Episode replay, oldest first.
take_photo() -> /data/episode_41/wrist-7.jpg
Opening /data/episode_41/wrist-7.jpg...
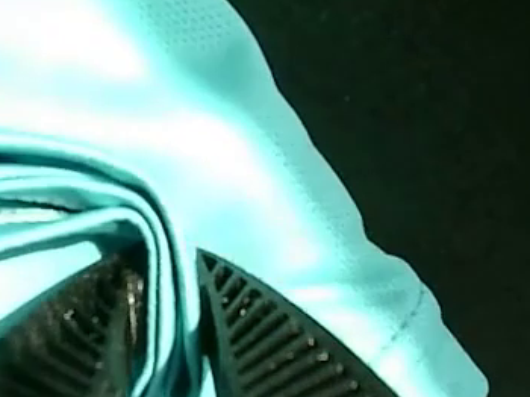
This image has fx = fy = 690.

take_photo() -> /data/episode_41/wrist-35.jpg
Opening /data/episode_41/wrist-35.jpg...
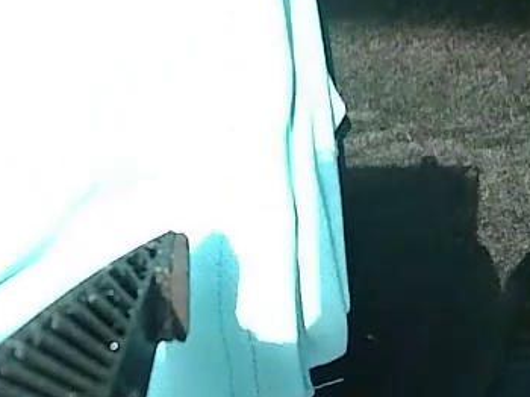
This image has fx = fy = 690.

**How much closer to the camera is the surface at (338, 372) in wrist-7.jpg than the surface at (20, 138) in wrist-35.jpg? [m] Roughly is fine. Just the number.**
0.06

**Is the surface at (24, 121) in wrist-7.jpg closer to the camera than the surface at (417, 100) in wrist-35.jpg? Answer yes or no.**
Yes.

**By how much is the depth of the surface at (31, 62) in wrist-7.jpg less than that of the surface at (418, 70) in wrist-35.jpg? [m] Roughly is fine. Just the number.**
0.05

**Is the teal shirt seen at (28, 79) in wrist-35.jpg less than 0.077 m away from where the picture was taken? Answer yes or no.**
No.

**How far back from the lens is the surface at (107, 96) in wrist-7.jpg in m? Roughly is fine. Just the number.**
0.13

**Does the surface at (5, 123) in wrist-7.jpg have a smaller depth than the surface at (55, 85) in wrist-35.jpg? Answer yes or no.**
Yes.

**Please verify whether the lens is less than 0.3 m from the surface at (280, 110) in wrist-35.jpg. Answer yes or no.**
Yes.

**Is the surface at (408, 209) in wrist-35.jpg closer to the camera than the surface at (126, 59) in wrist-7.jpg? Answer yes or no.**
No.

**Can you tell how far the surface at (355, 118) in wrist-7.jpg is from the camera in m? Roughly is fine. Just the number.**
0.15

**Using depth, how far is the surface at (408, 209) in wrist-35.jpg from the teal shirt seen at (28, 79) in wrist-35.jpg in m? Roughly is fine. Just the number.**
0.10

